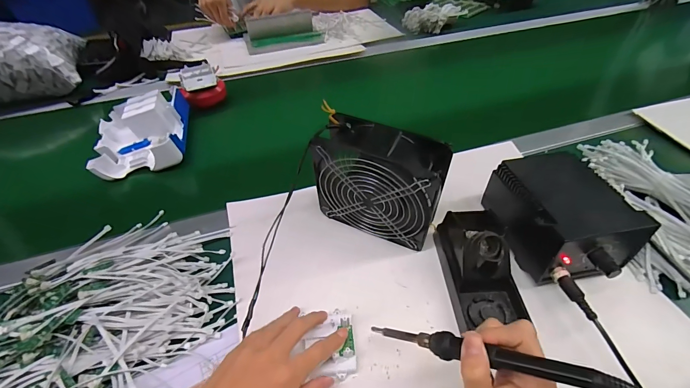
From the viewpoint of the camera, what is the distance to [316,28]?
88.6cm

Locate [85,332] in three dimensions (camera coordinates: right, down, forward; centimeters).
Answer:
(-26.7, 14.2, 33.8)

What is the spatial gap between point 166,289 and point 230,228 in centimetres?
11.6

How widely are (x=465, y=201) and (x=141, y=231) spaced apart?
1.520 ft

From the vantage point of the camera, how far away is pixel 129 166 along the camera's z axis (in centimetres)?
53.4

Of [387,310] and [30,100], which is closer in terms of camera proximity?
[387,310]

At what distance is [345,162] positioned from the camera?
36.3 cm

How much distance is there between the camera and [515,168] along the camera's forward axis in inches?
16.34

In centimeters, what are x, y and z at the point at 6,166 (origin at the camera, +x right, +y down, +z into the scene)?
(-74.7, -6.0, 72.4)

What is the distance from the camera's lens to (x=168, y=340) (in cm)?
35.0

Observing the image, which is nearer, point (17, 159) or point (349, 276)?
point (349, 276)

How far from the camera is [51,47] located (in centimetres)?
65.4

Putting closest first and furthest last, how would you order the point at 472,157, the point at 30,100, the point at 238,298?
the point at 238,298, the point at 472,157, the point at 30,100

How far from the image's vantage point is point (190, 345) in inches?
13.79

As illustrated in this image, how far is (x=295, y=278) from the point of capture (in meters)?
0.40

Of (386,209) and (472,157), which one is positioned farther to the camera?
(472,157)

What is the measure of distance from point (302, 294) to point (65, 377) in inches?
9.21

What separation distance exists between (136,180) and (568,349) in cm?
65.1

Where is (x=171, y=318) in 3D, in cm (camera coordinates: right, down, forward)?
(-19.0, 13.7, 36.0)

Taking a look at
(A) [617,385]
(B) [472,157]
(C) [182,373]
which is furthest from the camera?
(B) [472,157]

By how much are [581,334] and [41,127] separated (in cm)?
103.8

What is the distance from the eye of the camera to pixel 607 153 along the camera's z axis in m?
0.48

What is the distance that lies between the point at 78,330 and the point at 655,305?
2.076 feet
